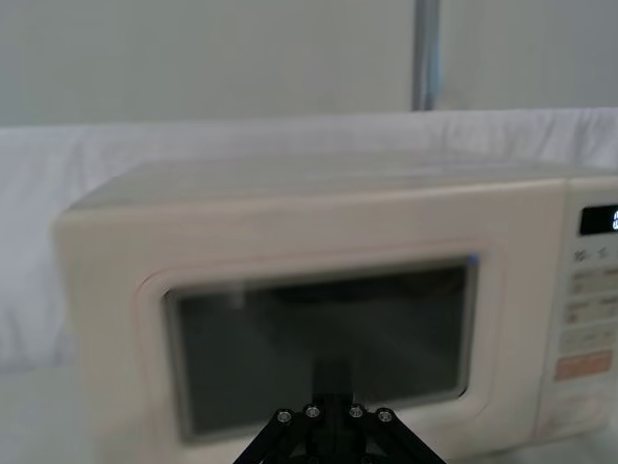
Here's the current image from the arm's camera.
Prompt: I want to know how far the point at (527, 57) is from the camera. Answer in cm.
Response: Maybe 88.9 centimeters.

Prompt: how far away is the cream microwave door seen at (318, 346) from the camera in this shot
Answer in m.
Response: I'd estimate 0.297 meters.

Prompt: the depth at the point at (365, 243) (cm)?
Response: I'd say 27.4 centimeters.

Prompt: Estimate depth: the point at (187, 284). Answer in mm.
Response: Its depth is about 254 millimeters.

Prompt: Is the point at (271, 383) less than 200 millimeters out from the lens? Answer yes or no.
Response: no

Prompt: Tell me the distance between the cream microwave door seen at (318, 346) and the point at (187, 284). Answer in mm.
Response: I'd say 105 millimeters.

